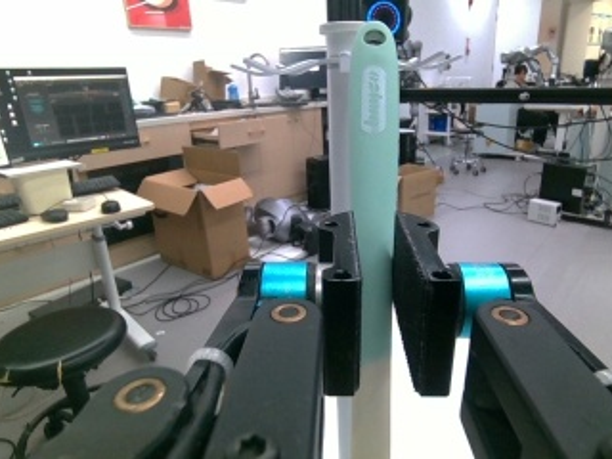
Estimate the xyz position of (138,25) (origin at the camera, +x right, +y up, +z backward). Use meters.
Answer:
(-1.093, 1.339, -2.794)

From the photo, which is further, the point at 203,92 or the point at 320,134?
the point at 320,134

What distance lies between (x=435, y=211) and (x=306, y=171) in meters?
1.07

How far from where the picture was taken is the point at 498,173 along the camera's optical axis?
4.38 meters

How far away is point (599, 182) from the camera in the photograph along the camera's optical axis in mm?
2885

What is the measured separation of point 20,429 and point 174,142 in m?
1.74

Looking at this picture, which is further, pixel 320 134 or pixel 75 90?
pixel 320 134

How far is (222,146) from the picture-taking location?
2696 mm

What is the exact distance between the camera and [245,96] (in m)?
3.31

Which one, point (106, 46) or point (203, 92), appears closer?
point (106, 46)

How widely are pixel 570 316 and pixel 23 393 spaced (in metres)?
2.20

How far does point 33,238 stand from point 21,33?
5.726ft

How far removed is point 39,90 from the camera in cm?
154.9

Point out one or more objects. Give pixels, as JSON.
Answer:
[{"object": "white pole", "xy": [339, 115]}, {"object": "green handle", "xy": [373, 144]}]

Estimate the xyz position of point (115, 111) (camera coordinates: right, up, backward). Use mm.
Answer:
(-761, 474, -1721)

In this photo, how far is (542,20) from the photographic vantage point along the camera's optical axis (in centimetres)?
405.6

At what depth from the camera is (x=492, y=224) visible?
2897 mm

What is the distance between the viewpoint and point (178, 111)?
2.89 meters
